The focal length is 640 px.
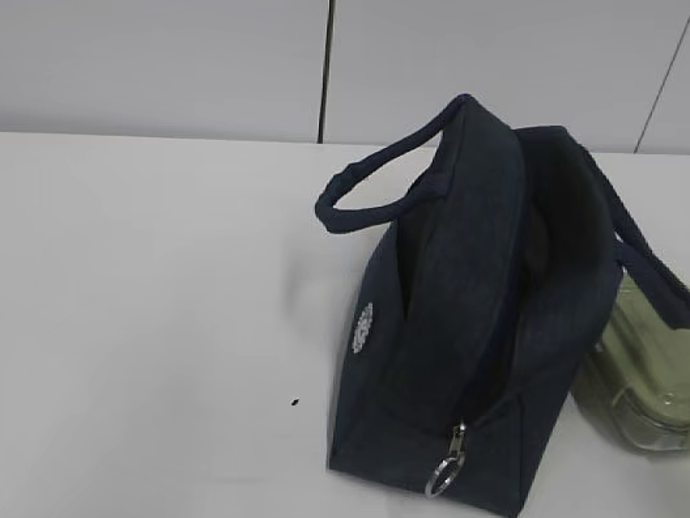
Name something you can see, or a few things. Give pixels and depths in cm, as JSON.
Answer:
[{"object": "bag", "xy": [480, 309], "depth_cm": 31.9}]

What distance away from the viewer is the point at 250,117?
0.73 meters

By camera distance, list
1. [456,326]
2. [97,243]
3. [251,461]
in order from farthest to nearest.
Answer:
[97,243] > [251,461] > [456,326]

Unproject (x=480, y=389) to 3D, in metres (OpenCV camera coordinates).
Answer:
(0.069, 0.067, 0.329)

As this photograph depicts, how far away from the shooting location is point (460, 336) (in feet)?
1.05

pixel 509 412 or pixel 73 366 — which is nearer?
pixel 509 412

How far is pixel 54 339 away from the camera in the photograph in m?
0.49

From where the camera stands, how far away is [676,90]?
2.515 ft

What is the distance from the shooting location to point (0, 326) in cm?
49.0

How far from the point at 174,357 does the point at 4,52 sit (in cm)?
39.1

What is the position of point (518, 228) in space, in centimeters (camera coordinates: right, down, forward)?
(8.9, -1.6, 32.8)

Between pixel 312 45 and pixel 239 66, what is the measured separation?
0.08m

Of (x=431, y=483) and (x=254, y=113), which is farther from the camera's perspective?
(x=254, y=113)

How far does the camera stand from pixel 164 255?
0.57 m

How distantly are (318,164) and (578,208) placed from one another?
41.4 cm

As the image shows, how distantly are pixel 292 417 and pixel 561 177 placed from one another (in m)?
0.24

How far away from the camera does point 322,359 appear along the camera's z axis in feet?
1.64

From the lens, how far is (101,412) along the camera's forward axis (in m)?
0.44
